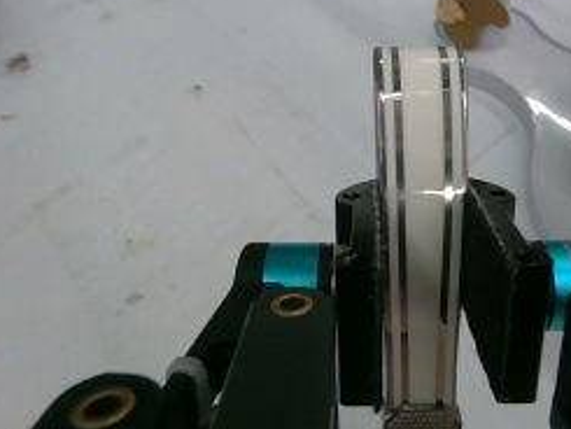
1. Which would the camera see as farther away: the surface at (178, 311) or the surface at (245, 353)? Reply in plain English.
For the surface at (178, 311) versus the surface at (245, 353), the deeper object is the surface at (178, 311).
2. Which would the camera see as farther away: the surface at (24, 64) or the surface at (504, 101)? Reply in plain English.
For the surface at (24, 64) versus the surface at (504, 101), the deeper object is the surface at (24, 64).
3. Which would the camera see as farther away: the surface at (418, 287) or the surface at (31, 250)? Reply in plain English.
For the surface at (418, 287) versus the surface at (31, 250), the deeper object is the surface at (31, 250).
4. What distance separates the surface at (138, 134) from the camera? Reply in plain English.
The depth of the surface at (138, 134) is 34.0 cm.
